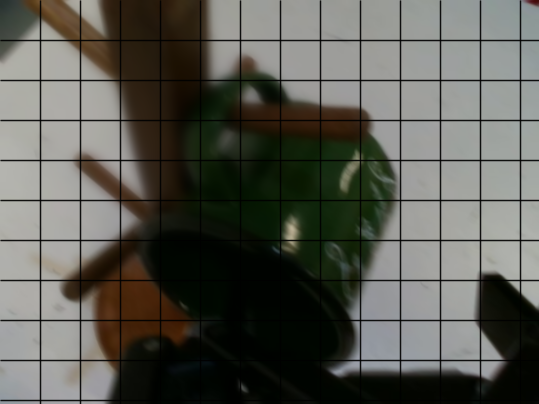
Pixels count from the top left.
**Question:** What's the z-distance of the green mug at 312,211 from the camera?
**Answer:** 17.3 centimetres.

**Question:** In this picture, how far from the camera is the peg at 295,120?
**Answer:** 14.9 centimetres.

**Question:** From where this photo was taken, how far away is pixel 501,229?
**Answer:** 47.0 centimetres.

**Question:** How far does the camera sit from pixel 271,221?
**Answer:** 16.6 centimetres.

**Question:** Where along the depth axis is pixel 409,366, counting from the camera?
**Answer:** 40.9 centimetres.

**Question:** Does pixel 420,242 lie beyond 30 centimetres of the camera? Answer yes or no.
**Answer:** Yes.

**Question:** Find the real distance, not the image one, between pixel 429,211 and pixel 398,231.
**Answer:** 3.8 centimetres.

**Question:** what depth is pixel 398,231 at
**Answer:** 46.2 centimetres.

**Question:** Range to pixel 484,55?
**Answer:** 56.7 centimetres.

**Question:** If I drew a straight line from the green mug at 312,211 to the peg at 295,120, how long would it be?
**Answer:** 3.7 centimetres.

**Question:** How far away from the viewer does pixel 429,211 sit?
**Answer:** 47.4 centimetres.

